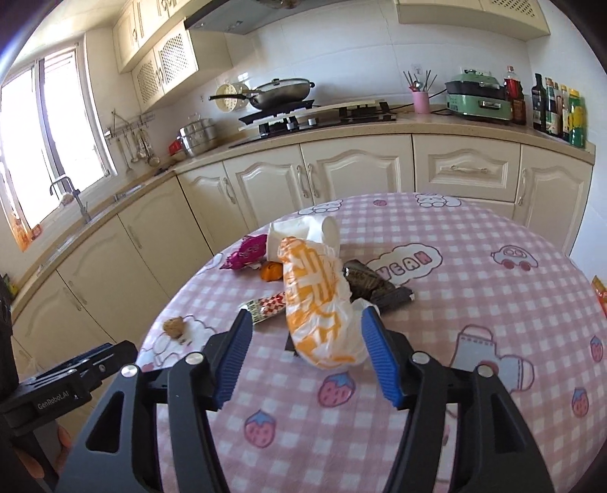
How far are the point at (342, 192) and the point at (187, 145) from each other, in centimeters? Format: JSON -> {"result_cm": 115.8}
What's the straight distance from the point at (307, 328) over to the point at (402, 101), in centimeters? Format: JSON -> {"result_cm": 126.5}
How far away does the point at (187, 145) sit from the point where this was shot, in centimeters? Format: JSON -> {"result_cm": 131.9}
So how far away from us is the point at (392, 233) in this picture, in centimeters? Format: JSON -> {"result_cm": 29.4}
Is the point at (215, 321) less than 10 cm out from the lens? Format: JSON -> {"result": false}
